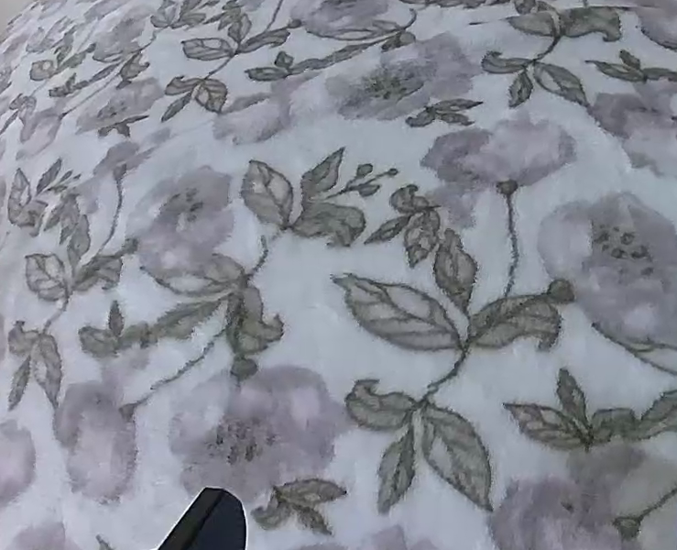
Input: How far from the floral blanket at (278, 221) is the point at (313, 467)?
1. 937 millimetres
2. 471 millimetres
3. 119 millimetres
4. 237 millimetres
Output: 3
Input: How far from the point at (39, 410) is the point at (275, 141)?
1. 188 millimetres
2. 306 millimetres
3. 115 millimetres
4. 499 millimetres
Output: 1
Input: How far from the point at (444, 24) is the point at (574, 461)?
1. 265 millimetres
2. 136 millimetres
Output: 1
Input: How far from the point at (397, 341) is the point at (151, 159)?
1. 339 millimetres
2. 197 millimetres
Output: 2
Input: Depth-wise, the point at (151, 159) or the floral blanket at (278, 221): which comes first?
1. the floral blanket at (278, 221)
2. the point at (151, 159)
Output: 1
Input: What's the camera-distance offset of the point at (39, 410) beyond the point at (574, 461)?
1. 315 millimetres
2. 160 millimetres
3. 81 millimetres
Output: 3
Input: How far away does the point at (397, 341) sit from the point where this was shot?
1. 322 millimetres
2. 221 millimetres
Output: 2
